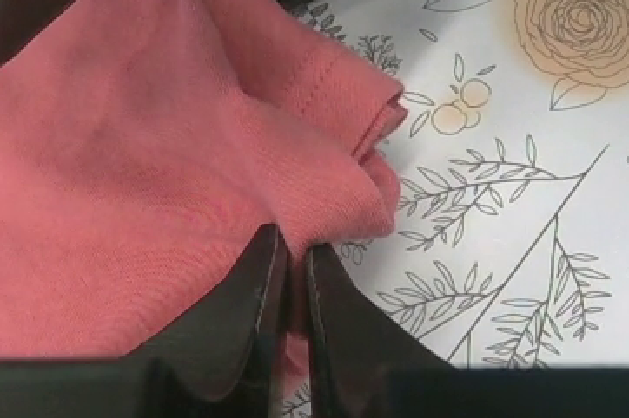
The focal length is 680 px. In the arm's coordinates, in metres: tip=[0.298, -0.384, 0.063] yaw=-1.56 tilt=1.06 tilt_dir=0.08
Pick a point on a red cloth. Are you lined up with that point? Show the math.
Red cloth: at (52, 217)
Where the gripper would land, going straight down: (292, 244)
Error right in the picture ≈ -0.063 m
Error up in the picture ≈ 0.008 m
Picture right, in the arm's axes = (cos(yaw), sin(yaw)) = (cos(-1.56), sin(-1.56)) = (0.011, -1.000)
Picture up, in the arm's axes = (-sin(yaw), cos(yaw)) = (1.000, 0.011)
Move = error right × picture right + error up × picture up = -0.063 × (0.011, -1.000) + 0.008 × (1.000, 0.011) = (0.007, 0.063) m
Goal = tip + move = (0.298, -0.384) + (0.007, 0.063) = (0.305, -0.321) m
Distance to move = √(0.007² + 0.063²) = 0.063 m
Lined up (within 0.02 m)? 0.063 ≥ 0.02, so no
